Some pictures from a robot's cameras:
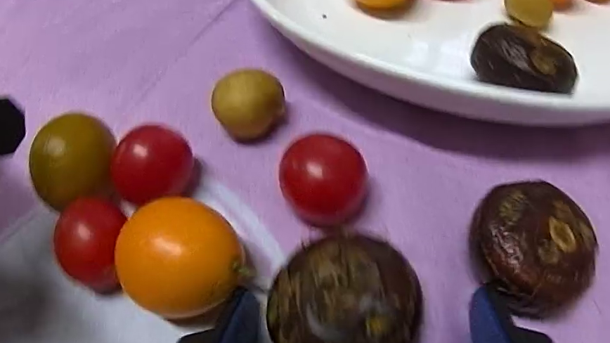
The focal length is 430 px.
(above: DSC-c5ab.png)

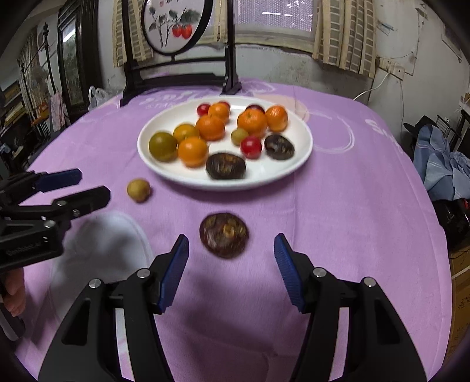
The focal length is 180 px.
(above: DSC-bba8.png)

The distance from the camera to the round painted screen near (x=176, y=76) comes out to 42.7 cm.
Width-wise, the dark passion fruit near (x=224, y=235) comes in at 4.3 cm.
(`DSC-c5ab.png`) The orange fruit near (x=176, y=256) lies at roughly 10.0 cm from the camera.
